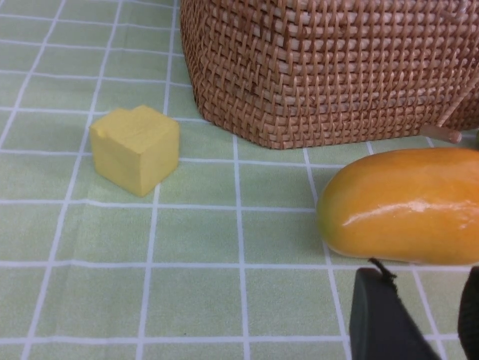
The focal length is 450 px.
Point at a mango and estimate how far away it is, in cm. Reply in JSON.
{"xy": [427, 205], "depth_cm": 21.1}
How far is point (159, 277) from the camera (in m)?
0.221
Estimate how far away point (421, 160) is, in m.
0.229
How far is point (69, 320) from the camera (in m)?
0.199
